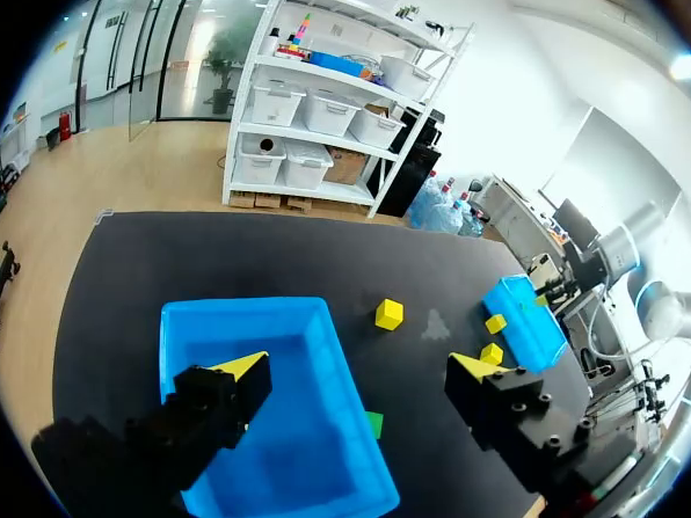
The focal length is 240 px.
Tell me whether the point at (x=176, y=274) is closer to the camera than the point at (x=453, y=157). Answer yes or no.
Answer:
Yes
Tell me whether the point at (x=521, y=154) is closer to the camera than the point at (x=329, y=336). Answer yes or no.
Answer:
No
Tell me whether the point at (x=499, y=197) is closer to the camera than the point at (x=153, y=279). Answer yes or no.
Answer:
No
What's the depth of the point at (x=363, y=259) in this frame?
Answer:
Approximately 43.3 centimetres
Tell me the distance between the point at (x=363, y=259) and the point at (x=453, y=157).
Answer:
Approximately 246.2 centimetres
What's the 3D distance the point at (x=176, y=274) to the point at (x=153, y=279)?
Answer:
Approximately 3.7 centimetres
